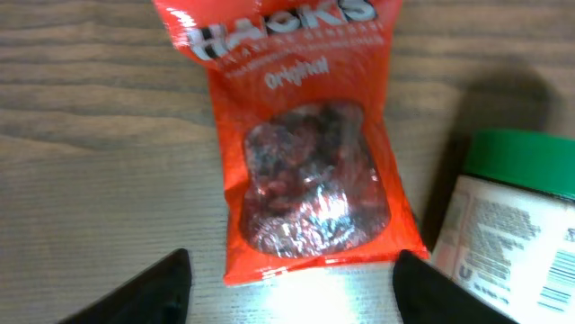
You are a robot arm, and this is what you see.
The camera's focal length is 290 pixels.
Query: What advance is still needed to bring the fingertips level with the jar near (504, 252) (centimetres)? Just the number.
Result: 2.5
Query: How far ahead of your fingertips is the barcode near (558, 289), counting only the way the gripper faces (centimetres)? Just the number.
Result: 1.2
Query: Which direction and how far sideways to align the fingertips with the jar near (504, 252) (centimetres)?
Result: 9.4 right
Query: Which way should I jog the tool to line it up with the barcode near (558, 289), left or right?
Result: right
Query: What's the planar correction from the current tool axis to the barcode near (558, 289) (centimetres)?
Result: 10.9 right, 2.5 down
